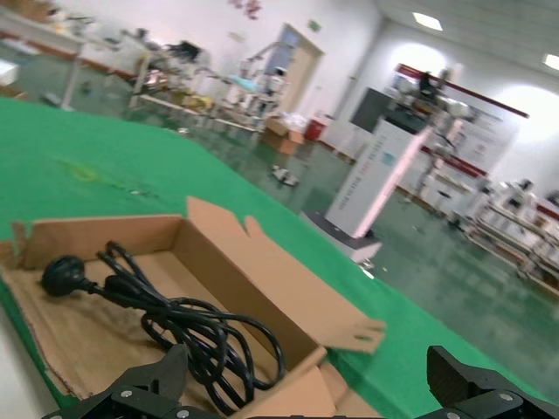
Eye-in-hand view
Looking at point 224,96 and point 48,249, the one further back is point 224,96.
The depth at point 431,205 is 19.9 feet.
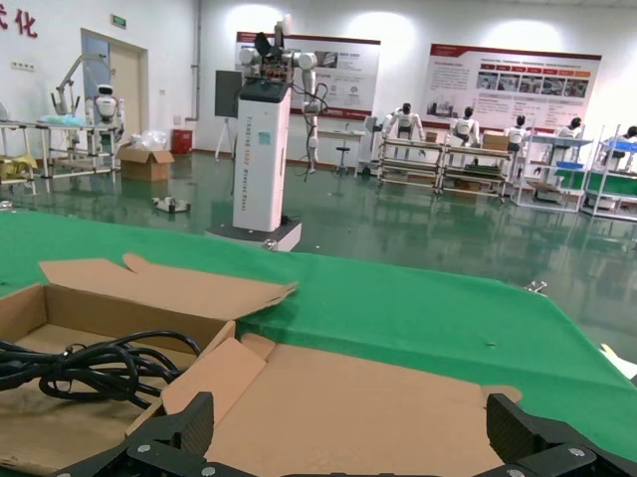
Looking at point 41,70 and point 488,376, the one further back is point 41,70.
The depth at point 587,248 is 13.1 feet.
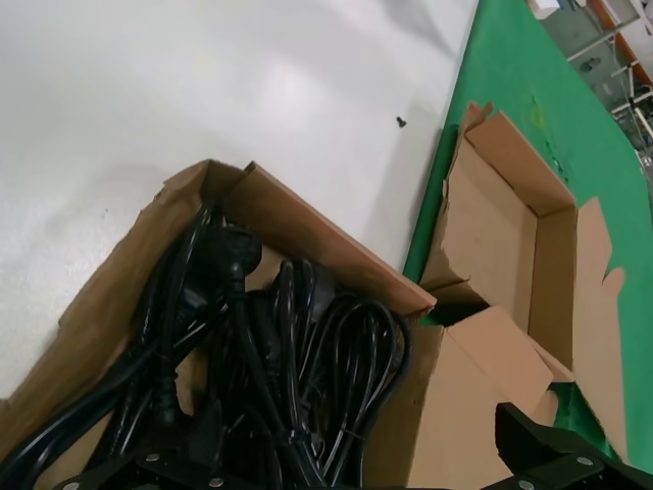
Looking at point 510,128 and point 281,429, the one further back is point 510,128.
The depth at point 177,405 is 0.7 feet.
